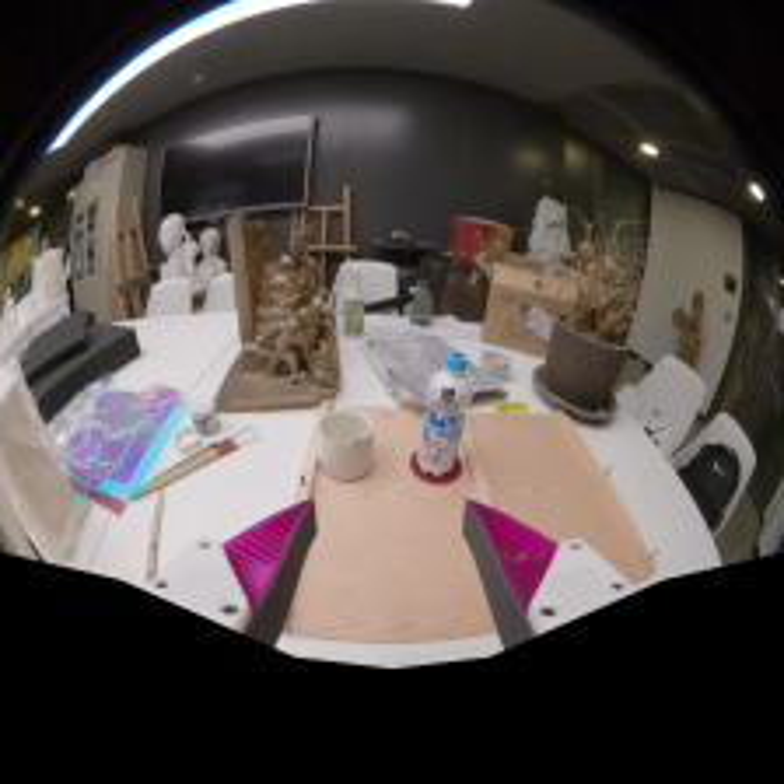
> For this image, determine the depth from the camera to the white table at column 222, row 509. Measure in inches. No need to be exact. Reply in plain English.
The distance from the camera to the white table at column 222, row 509 is 15 in.
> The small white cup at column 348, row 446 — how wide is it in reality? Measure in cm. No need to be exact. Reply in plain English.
The true width of the small white cup at column 348, row 446 is 8 cm.
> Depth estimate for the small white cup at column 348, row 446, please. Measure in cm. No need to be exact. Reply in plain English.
The estimated depth of the small white cup at column 348, row 446 from the camera is 43 cm.
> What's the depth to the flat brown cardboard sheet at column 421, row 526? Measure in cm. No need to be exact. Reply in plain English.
The distance between the lens and the flat brown cardboard sheet at column 421, row 526 is 41 cm.
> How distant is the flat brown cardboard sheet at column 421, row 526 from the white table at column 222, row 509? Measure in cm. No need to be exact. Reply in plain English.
A straight line from the white table at column 222, row 509 to the flat brown cardboard sheet at column 421, row 526 would be 30 cm long.
